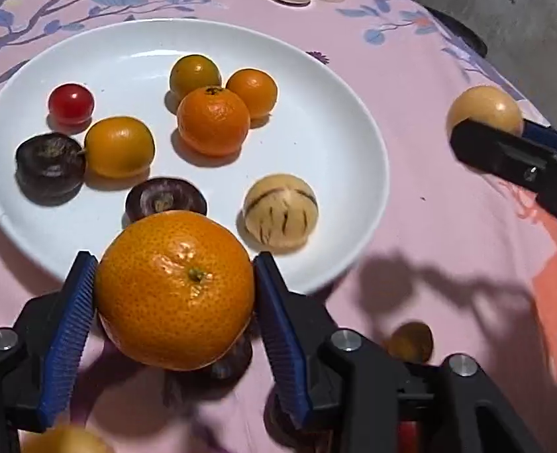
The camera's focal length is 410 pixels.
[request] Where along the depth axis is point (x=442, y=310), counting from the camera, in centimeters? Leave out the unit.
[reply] 24.4
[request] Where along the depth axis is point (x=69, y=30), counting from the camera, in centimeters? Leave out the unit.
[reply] 32.0
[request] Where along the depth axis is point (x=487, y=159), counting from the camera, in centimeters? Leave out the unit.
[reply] 15.0
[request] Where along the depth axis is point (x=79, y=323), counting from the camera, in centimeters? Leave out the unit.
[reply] 9.2
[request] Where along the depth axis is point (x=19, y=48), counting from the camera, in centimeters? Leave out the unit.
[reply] 28.4
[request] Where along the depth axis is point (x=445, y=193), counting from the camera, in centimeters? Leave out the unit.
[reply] 30.7
